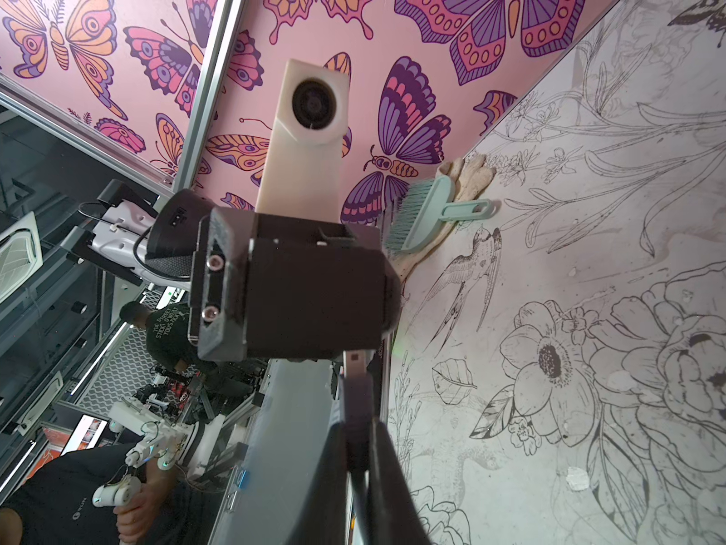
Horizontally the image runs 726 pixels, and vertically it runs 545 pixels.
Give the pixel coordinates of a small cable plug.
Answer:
(354, 365)

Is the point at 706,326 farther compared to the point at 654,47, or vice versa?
the point at 654,47

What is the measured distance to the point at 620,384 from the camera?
0.179 meters

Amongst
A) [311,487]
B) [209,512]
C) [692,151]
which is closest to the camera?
[311,487]

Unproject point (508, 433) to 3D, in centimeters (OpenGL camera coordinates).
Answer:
(10.3, -10.6, -22.1)

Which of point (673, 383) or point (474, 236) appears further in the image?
point (474, 236)

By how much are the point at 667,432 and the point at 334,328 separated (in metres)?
0.182

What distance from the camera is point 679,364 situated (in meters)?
0.162

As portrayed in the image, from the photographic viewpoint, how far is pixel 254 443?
67.7cm

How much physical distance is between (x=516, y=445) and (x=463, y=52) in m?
0.473

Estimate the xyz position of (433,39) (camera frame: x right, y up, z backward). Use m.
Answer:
(0.101, 0.314, -0.438)

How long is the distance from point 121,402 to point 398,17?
102.3 centimetres

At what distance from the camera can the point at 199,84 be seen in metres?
0.492

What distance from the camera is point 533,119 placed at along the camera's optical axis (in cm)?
35.8

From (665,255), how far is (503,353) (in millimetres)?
118

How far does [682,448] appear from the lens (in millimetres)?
149

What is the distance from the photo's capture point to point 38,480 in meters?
0.781

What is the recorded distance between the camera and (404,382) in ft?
1.121
